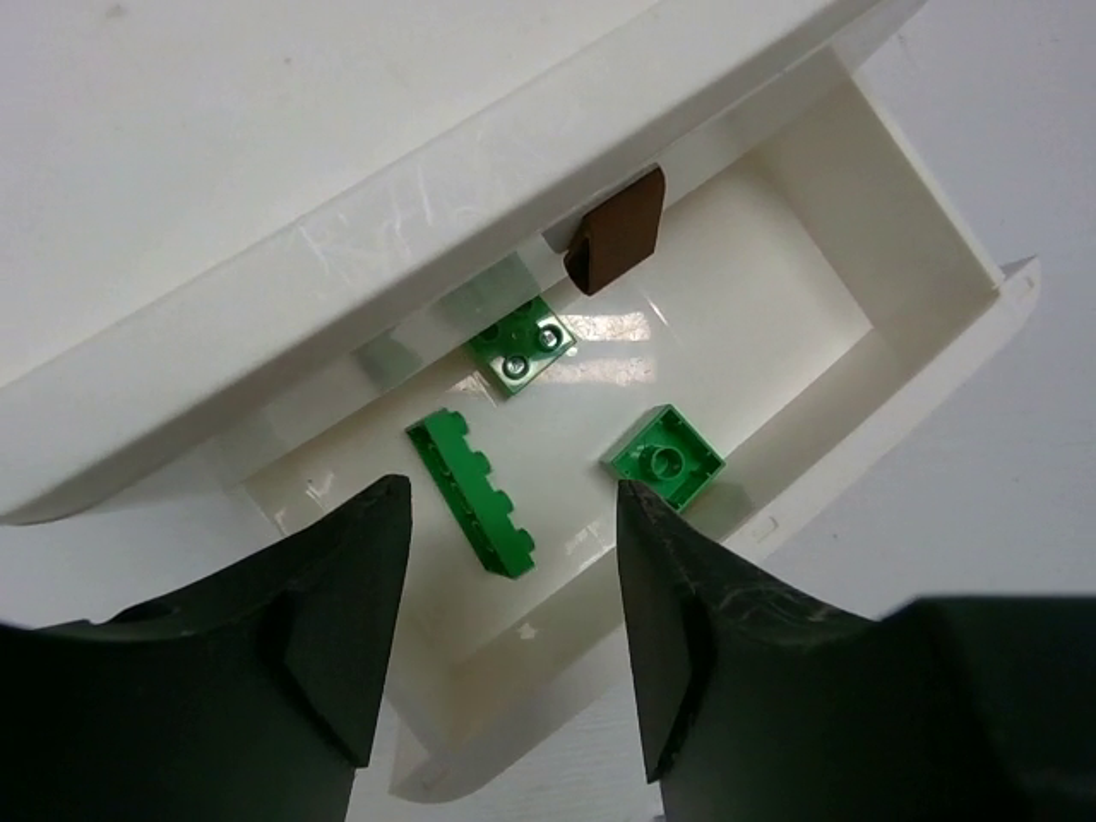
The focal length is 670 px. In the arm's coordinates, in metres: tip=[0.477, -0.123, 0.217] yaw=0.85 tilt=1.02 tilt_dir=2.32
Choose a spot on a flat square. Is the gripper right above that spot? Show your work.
Flat square: pixel (524, 348)
Where the gripper would land: (480, 496)
Gap right in the image ≈ 0.015 m
Gap up in the image ≈ 0.054 m
Image right, in the arm's axes = (cos(yaw), sin(yaw)) = (cos(0.85), sin(0.85)) = (0.660, 0.751)
Image up, in the arm's axes = (-sin(yaw), cos(yaw)) = (-0.751, 0.660)
Move = gap right × image right + gap up × image up = 0.015 × (0.660, 0.751) + 0.054 × (-0.751, 0.660) = (-0.031, 0.047) m
Target = tip + move = (0.477, -0.123) + (-0.031, 0.047) = (0.446, -0.076) m
Distance to move = √((-0.031)² + 0.047²) = 0.056 m
Lined up (within 0.02 m)? 0.056 ≥ 0.02, so no
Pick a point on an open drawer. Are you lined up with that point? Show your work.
Open drawer: pixel (893, 291)
Where the gripper would land: (480, 496)
Gap right in the image ≈ 0.162 m
Gap up in the image ≈ 0.081 m
Image right, in the arm's axes = (cos(yaw), sin(yaw)) = (cos(0.85), sin(0.85)) = (0.660, 0.751)
Image up, in the arm's axes = (-sin(yaw), cos(yaw)) = (-0.751, 0.660)
Move = gap right × image right + gap up × image up = 0.162 × (0.660, 0.751) + 0.081 × (-0.751, 0.660) = (0.046, 0.175) m
Target = tip + move = (0.477, -0.123) + (0.046, 0.175) = (0.523, 0.052) m
Distance to move = √(0.046² + 0.175²) = 0.181 m
Lined up (within 0.02 m)? 0.181 ≥ 0.02, so no
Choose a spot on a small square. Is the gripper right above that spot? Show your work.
Small square: pixel (667, 459)
Where the gripper would land: (480, 496)
Gap right in the image ≈ 0.070 m
Gap up in the image ≈ 0.015 m
Image right, in the arm's axes = (cos(yaw), sin(yaw)) = (cos(0.85), sin(0.85)) = (0.660, 0.751)
Image up, in the arm's axes = (-sin(yaw), cos(yaw)) = (-0.751, 0.660)
Move = gap right × image right + gap up × image up = 0.070 × (0.660, 0.751) + 0.015 × (-0.751, 0.660) = (0.035, 0.062) m
Target = tip + move = (0.477, -0.123) + (0.035, 0.062) = (0.512, -0.061) m
Distance to move = √(0.035² + 0.062²) = 0.071 m
Lined up (within 0.02 m)? 0.071 ≥ 0.02, so no
